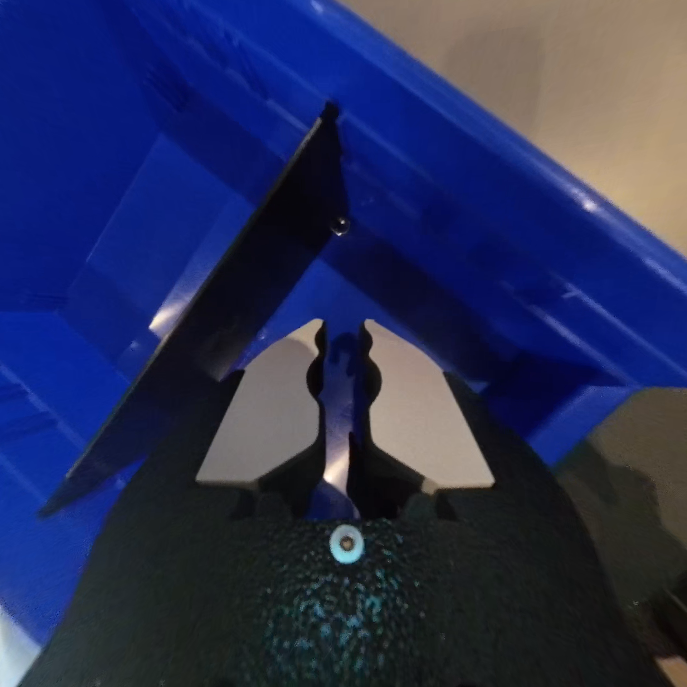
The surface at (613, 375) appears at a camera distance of eleven centimetres.
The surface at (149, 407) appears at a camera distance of thirteen centimetres.
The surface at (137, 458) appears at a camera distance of sixteen centimetres.
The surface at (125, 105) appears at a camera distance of sixteen centimetres.
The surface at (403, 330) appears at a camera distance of seventeen centimetres.
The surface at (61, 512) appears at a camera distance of thirteen centimetres.
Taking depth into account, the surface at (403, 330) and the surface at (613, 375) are nine centimetres apart.
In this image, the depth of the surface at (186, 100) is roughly eighteen centimetres.
